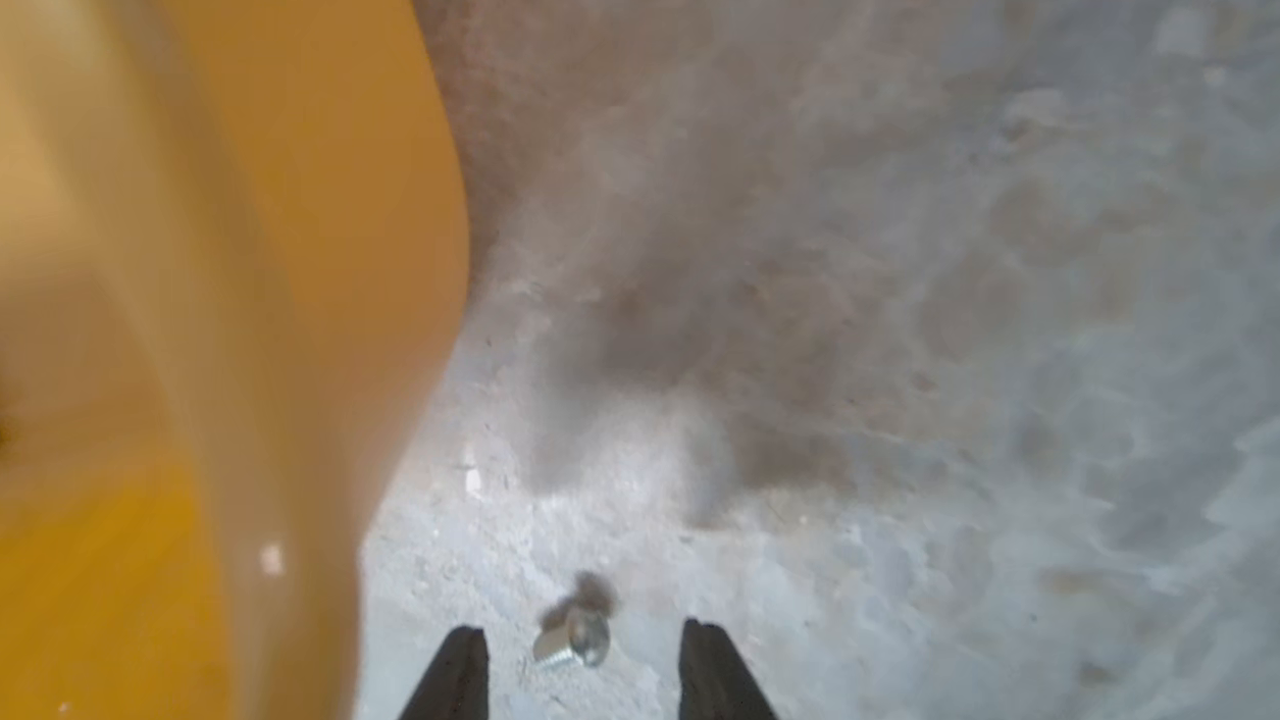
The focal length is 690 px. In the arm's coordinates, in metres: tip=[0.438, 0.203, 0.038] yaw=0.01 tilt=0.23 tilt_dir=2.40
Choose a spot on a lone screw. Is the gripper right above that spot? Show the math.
Lone screw: pixel (574, 644)
Spot straight below the gripper: (608, 554)
Offset right in the picture: about -0.005 m
Offset up in the picture: about -0.018 m
Picture right, in the arm's axes = (cos(yaw), sin(yaw)) = (cos(0.01), sin(0.01)) = (1.000, 0.010)
Picture up, in the arm's axes = (-sin(yaw), cos(yaw)) = (-0.010, 1.000)
Move = offset right * picture right + offset up * picture up = -0.005 * (1.000, 0.010) + (-0.018) * (-0.010, 1.000) = (-0.005, -0.018) m
New position = tip + move = (0.438, 0.203) + (-0.005, -0.018) = (0.433, 0.185) m
Distance to move = sqrt((-0.005)^2 + (-0.018)^2) = 0.019 m
Lined up (within 0.02 m)? 0.019 < 0.02, so yes
